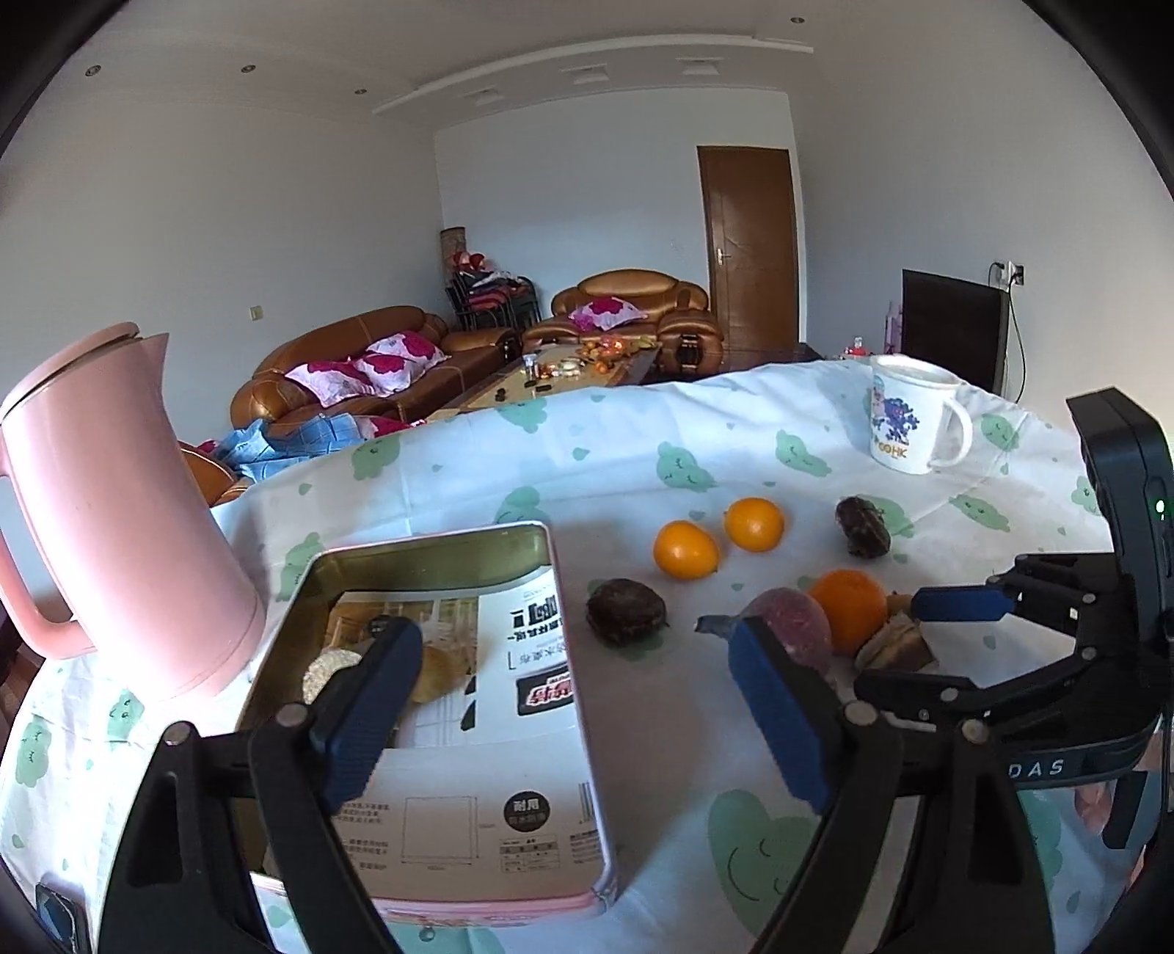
Prompt: How much is the width of the large orange at x=687, y=551? (Unit: mm) Number only.
Response: 41

